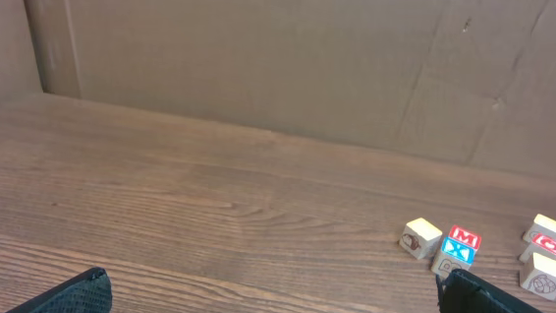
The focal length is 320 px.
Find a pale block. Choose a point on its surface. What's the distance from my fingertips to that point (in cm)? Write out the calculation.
Where the fingertips would meet: pixel (269, 286), depth ≈ 9.5 cm
Pale block: pixel (544, 280), depth ≈ 32.4 cm
Forward = object depth - fingertip depth = 32.4 - 9.5 = 22.9 cm
Right of the fingertips ≈ 28.1 cm
Down from the fingertips ≈ 7.6 cm
Straight-line distance = √(forward² + right² + down²) = √(22.9² + 28.1² + 7.6²) = 37.0 cm
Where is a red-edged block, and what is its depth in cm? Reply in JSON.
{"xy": [462, 235], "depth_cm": 35.5}
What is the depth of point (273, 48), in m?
0.559
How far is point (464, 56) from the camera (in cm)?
52.0
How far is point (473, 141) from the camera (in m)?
0.585
